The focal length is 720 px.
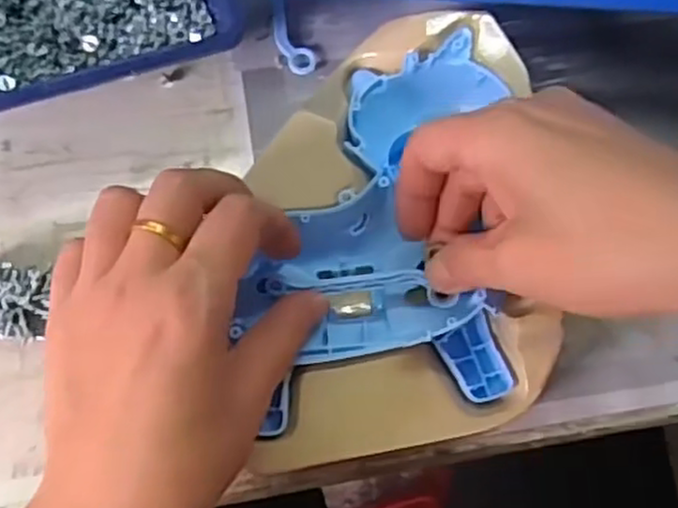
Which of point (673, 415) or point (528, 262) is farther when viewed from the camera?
point (673, 415)

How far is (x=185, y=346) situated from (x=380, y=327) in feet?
0.339

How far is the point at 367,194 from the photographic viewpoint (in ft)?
1.000

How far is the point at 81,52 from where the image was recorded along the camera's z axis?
1.106ft

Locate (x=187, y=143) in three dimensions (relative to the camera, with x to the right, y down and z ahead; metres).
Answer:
(-0.074, -0.054, 0.355)

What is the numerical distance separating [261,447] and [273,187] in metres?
0.106

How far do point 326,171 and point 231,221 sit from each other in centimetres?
6.8

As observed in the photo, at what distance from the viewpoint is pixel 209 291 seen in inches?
9.18

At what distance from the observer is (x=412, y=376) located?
30.1 centimetres

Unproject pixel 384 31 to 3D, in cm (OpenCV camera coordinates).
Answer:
(2.1, -10.3, 33.3)

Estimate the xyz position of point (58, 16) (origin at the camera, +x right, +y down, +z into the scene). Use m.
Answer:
(-0.127, -0.108, 0.333)

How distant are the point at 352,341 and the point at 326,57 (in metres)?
0.150

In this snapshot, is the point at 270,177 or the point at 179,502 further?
the point at 270,177

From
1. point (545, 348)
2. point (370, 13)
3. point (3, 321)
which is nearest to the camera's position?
point (545, 348)

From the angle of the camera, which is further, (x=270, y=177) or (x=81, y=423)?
(x=270, y=177)

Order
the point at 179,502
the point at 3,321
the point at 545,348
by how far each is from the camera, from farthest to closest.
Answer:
the point at 3,321 → the point at 545,348 → the point at 179,502

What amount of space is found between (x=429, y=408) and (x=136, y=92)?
0.207m

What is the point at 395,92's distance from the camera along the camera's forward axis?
32.8 cm

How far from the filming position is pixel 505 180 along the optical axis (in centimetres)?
23.3

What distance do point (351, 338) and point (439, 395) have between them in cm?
4.4

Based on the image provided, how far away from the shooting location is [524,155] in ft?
0.742

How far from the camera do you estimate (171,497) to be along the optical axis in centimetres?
22.4

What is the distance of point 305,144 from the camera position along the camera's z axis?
0.304 meters
